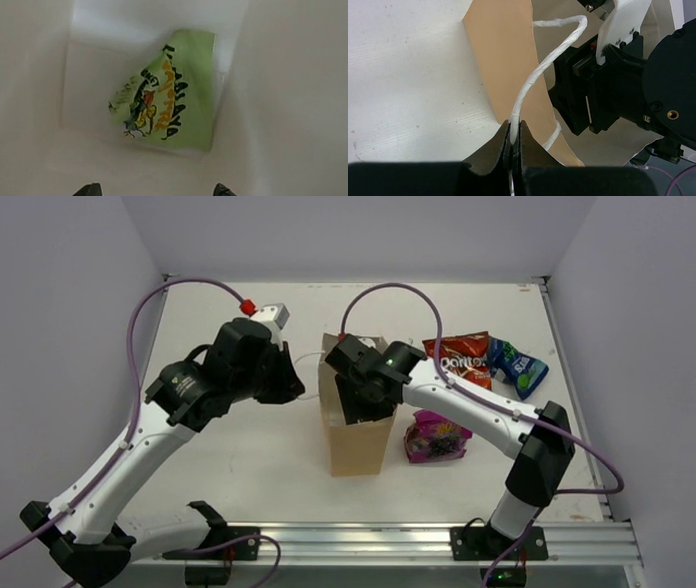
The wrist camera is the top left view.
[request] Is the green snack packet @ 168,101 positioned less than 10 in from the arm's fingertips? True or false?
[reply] True
